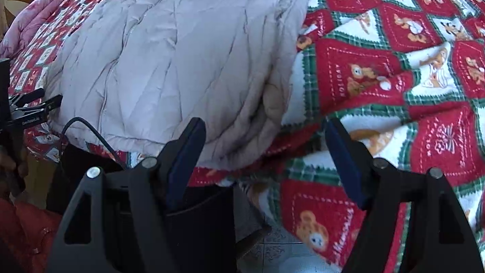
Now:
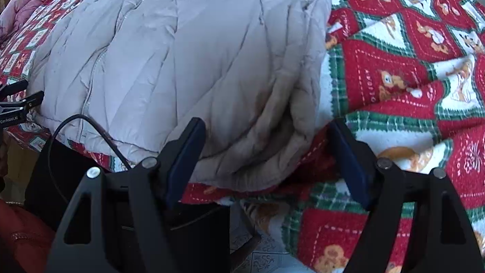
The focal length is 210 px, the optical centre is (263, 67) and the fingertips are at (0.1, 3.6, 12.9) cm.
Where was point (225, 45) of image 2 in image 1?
[217, 53]
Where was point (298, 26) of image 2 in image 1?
[270, 35]
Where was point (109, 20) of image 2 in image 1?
[116, 36]
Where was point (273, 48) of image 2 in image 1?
[252, 53]
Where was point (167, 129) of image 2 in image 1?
[174, 124]
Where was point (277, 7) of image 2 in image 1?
[258, 17]
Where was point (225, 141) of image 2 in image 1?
[219, 131]
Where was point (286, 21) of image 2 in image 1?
[262, 31]
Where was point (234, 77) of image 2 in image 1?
[224, 79]
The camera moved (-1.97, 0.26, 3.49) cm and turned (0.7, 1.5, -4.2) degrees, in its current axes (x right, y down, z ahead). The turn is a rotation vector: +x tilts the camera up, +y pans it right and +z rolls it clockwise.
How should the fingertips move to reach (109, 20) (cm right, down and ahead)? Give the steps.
Same point in image 1: (116, 36)
Lens distortion: too large to triangulate
Estimated depth ≈ 23.6 cm
Right of the camera ≈ -22.2 cm
Down from the camera ≈ -6.7 cm
From the fingertips = (right, down, depth) - fingertips = (-22.2, -6.7, 23.6) - (0.1, 3.6, 12.9) = (-22.3, -10.3, 10.7) cm
Between the fingers? no
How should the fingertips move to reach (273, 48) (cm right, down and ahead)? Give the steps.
Same point in image 1: (252, 53)
Lens distortion: small
With the camera's turn undone = (252, 53) rotated by (-0.7, -1.5, 4.2) degrees = (247, 55)
Parallax in x = 247 - 273 = -26 px
Pixels from centre = 247 - 263 = -16 px
Depth = (focal length · move right - pixels from centre · move ahead) / parallax = (210 · (-1.97) - (-16) · 3.49) / (-26) = (-413.7 - (-55.84)) / (-26) = -357.86 / (-26) = 13.8 cm
Right of the camera = (x - centre x) · depth / focal length = (273 - 263) · 13.8 / 210 = 0.7 cm
Down from the camera = (y - centre y) · depth / focal length = (48 - 67) · 13.8 / 210 = -1.2 cm
From the fingertips = (right, down, depth) - fingertips = (0.7, -1.2, 13.8) - (0.1, 3.6, 12.9) = (0.6, -4.8, 0.9) cm
Between the fingers? no
